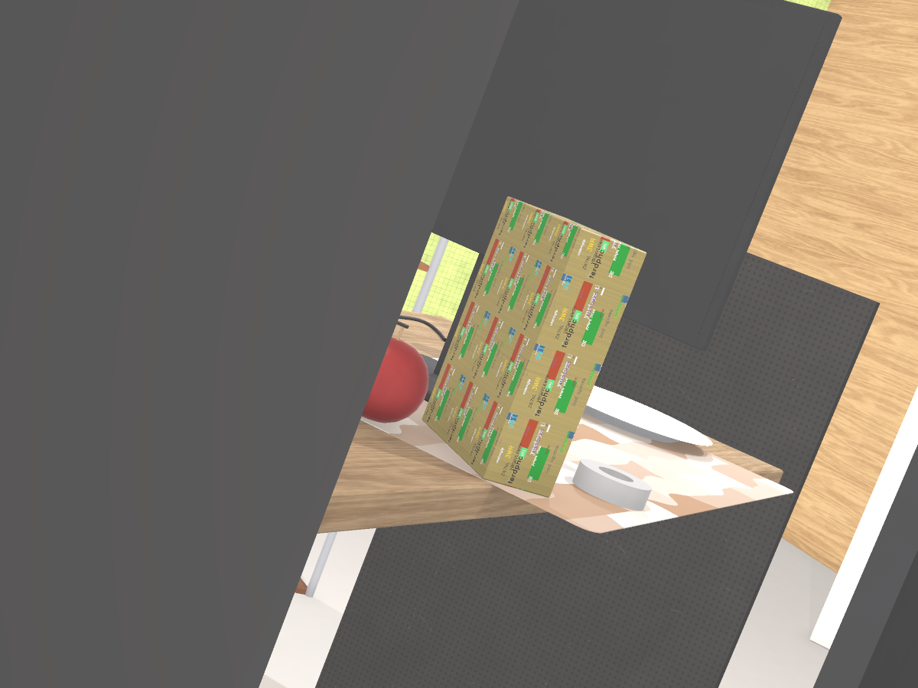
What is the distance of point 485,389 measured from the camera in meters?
1.186

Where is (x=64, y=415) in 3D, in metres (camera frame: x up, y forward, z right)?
(-0.048, 0.994, -0.264)

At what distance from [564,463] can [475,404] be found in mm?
177

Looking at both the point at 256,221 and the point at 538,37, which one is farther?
the point at 538,37

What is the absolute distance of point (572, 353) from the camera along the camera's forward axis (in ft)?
3.743

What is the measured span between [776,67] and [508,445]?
1.405ft

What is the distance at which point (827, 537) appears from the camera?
504.6cm

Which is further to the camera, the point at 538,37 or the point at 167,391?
the point at 538,37

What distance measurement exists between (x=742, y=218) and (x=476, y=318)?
0.838 ft

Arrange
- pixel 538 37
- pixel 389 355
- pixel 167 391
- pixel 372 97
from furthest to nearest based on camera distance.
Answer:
pixel 538 37, pixel 389 355, pixel 167 391, pixel 372 97

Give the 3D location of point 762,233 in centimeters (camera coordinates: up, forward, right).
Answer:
(43.1, 578.0, 118.2)

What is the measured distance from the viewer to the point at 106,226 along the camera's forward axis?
98.8 centimetres

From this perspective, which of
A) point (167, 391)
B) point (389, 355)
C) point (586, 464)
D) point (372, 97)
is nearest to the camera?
point (372, 97)

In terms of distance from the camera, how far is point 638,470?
57.16 inches

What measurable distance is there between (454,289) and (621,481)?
13.938 feet

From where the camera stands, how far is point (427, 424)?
4.171 ft

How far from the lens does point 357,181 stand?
898 millimetres

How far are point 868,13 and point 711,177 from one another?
181.05 inches

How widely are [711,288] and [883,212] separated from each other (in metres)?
4.150

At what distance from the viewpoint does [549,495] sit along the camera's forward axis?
1.165 metres

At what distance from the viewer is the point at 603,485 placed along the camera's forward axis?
1239mm

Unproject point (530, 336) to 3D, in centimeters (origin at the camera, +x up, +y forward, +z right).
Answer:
(0.6, 114.0, 5.5)

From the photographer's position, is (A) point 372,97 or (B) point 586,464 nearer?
(A) point 372,97
